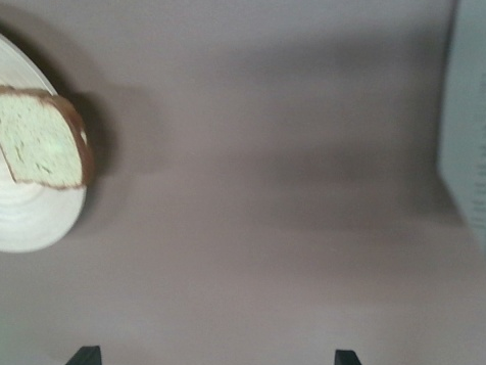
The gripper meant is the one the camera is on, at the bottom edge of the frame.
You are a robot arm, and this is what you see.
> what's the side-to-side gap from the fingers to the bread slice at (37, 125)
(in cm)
21.0 cm to the left, more or less.
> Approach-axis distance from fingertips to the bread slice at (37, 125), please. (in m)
Close to 0.272 m.
